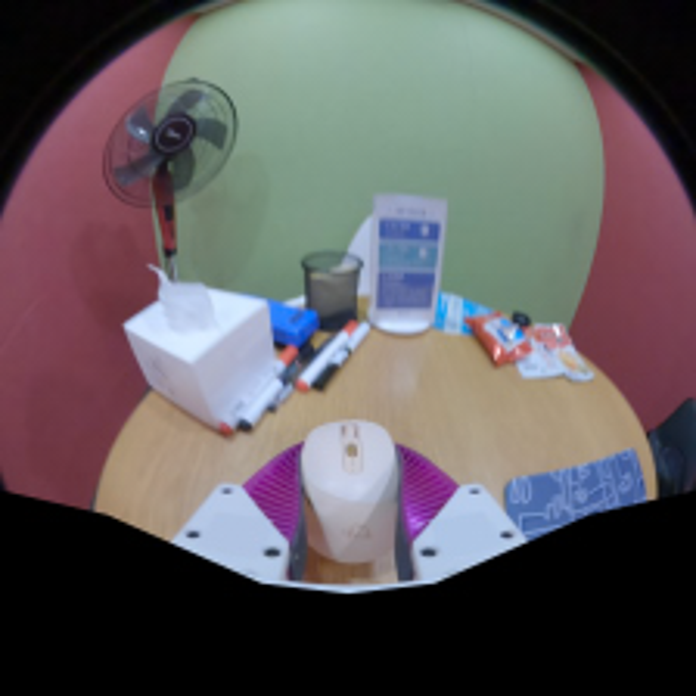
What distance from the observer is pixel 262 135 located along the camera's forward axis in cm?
81.0

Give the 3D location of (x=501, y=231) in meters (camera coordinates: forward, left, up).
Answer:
(1.033, -0.712, 0.537)

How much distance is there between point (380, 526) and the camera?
117 millimetres

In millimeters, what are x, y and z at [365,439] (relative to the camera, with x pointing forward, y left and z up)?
(139, -9, -49)

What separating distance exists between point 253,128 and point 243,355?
1.088 metres

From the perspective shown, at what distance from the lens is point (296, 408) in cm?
28.5

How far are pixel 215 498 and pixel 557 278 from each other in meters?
1.663

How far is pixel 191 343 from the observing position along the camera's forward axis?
0.212 metres

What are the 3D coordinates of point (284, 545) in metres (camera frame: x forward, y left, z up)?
(0.067, 0.020, -0.062)

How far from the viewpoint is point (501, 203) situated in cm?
95.3

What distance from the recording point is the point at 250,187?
3.132 ft

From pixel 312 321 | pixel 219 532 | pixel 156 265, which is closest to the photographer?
pixel 219 532

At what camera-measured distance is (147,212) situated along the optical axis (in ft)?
3.081

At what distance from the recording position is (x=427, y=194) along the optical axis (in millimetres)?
970

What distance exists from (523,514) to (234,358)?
318mm

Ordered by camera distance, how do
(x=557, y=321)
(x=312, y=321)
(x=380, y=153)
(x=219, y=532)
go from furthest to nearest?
1. (x=557, y=321)
2. (x=380, y=153)
3. (x=312, y=321)
4. (x=219, y=532)

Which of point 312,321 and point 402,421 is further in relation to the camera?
point 312,321

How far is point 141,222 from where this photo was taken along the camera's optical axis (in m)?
0.914

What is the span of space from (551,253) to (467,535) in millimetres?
1527

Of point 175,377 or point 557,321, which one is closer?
point 175,377

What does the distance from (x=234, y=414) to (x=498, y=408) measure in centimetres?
30.2

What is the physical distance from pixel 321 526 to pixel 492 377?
310mm

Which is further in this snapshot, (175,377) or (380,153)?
(380,153)
